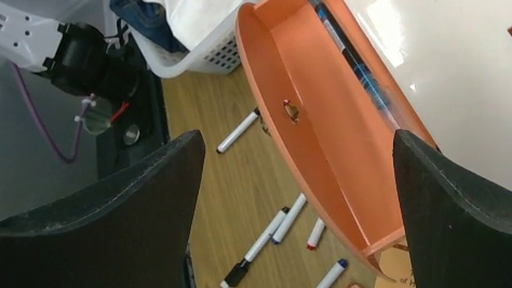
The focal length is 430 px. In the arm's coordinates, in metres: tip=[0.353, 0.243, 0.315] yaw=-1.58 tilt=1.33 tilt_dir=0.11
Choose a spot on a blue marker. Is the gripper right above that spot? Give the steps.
Blue marker: pixel (324, 285)
Where the gripper would land: (388, 195)
Offset right in the image: about -0.118 m
Offset up in the image: about -0.050 m
Image right, in the arm's axes = (cos(yaw), sin(yaw)) = (cos(-1.58), sin(-1.58)) = (-0.009, -1.000)
Image up, in the arm's axes = (-sin(yaw), cos(yaw)) = (1.000, -0.009)
Move = offset right * image right + offset up * image up = -0.118 * (-0.009, -1.000) + (-0.050) * (1.000, -0.009) = (-0.049, 0.118) m
Target = tip + move = (0.353, 0.243) + (-0.049, 0.118) = (0.304, 0.361) m
Length of the move = sqrt((-0.049)^2 + 0.118^2) = 0.128 m
Lined up (within 0.02 m)? 0.128 >= 0.02, so no
